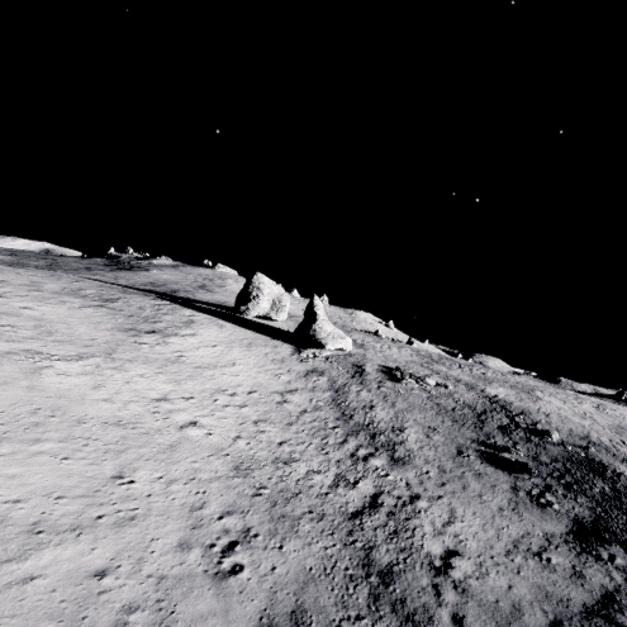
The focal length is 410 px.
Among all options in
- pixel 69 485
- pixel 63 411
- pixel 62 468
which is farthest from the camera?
pixel 63 411

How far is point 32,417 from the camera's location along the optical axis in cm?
1764

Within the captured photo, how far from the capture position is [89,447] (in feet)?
56.5

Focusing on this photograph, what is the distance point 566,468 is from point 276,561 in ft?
84.5

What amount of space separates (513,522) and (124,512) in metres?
20.1

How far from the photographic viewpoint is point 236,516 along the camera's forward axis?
643 inches

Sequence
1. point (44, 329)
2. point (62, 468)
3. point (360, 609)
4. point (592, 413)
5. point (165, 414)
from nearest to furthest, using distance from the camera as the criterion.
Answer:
1. point (360, 609)
2. point (62, 468)
3. point (165, 414)
4. point (44, 329)
5. point (592, 413)

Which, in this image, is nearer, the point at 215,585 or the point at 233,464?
the point at 215,585

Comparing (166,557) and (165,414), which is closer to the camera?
(166,557)

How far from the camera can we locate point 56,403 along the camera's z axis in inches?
774

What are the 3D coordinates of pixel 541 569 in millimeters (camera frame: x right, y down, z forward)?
(10367, 11788, 18407)

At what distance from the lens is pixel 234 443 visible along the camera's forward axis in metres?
23.1

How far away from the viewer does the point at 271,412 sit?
29.2 meters

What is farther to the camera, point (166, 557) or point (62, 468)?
point (62, 468)

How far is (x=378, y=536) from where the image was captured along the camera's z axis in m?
18.1

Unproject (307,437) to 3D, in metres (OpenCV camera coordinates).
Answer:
(-0.48, 8.60, 27.10)

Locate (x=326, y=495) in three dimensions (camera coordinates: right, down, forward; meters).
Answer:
(0.63, 9.63, 20.62)

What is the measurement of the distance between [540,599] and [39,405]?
23.7 meters

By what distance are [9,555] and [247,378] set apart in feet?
78.2

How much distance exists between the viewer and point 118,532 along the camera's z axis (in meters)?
12.8

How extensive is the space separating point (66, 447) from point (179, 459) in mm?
5111

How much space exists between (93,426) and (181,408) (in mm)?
6347

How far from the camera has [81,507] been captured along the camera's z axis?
525 inches
